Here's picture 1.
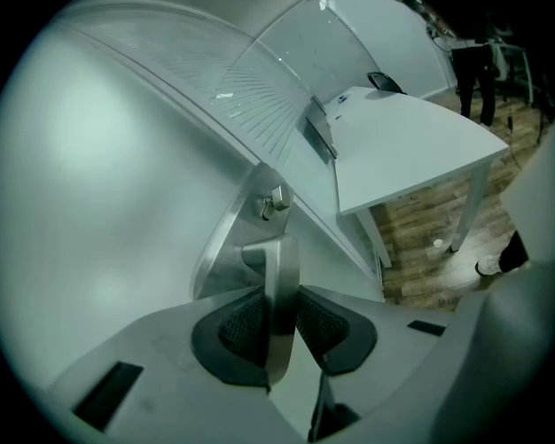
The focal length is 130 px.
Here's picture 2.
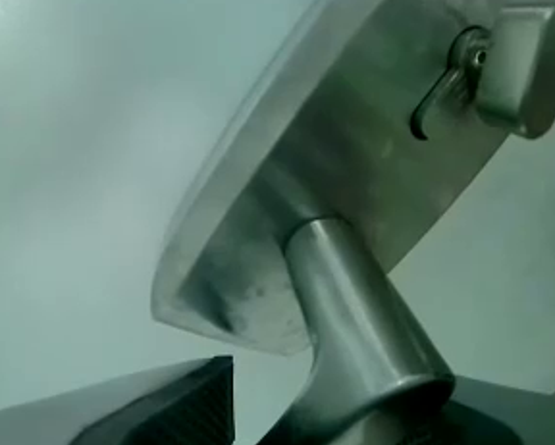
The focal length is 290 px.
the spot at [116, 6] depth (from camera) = 17.7 inches
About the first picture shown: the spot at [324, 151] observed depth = 23.8 inches
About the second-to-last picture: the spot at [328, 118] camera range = 40.4 inches
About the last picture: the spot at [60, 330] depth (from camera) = 16.4 inches
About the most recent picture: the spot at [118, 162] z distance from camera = 18.6 inches
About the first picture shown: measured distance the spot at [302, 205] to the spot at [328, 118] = 50.6 inches
